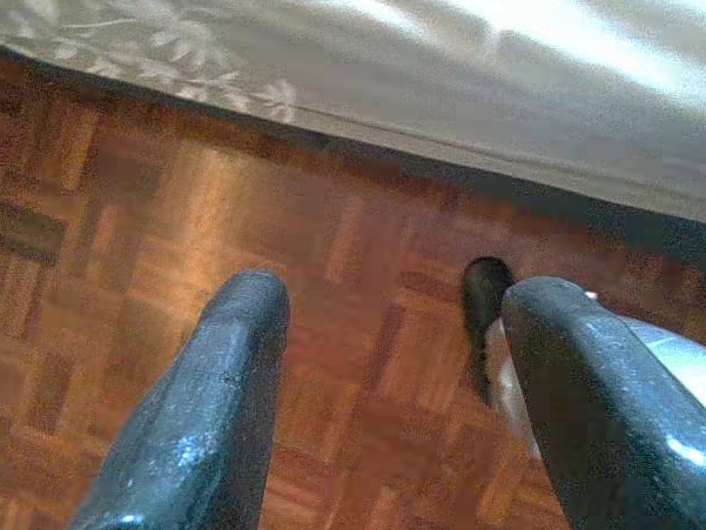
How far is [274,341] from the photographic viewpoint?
0.282ft

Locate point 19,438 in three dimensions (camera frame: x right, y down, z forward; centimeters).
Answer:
(-55.5, 28.9, 78.4)

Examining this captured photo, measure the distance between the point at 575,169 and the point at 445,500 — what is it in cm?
53.2

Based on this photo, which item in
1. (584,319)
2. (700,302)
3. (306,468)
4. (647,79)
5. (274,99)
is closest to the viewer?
(584,319)

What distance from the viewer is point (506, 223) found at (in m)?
0.639

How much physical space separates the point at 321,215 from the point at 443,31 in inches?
17.17

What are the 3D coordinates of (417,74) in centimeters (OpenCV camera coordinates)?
(3.9, -11.7, 28.9)

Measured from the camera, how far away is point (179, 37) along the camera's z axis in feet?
1.142

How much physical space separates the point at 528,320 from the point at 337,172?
1.958 ft

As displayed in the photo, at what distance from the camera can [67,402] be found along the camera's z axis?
764 millimetres

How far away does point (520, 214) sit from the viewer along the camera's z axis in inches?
25.00

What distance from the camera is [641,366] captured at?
0.064m

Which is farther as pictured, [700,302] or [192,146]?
[192,146]

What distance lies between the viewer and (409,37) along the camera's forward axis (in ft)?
0.868

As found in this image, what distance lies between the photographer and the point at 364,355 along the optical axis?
2.232 ft

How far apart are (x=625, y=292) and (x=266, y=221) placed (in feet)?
1.660

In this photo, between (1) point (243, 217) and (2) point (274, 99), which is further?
(1) point (243, 217)

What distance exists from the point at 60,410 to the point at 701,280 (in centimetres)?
97.4

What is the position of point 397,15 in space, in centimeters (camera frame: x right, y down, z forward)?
(2.4, -13.7, 25.9)

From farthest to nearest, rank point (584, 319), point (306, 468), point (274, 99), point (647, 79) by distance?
point (306, 468) → point (274, 99) → point (647, 79) → point (584, 319)

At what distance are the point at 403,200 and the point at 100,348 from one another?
0.527m

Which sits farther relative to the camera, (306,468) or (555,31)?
(306,468)

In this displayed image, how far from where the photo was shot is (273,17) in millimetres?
288
